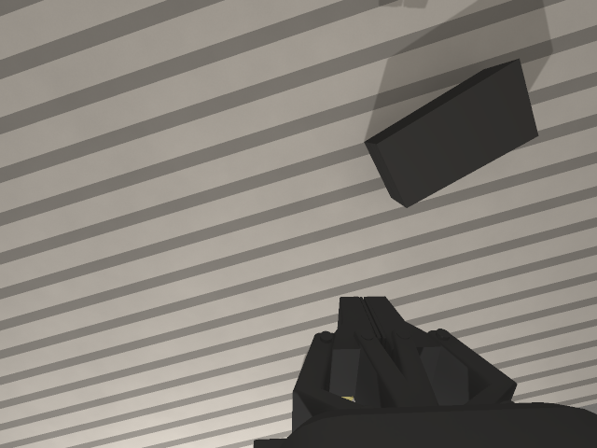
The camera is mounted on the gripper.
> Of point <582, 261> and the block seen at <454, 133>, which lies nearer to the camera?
The block seen at <454, 133>
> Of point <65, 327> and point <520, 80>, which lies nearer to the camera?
Point <520, 80>
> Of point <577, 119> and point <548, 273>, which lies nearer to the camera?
Point <577, 119>
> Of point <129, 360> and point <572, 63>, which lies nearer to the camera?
Point <572, 63>
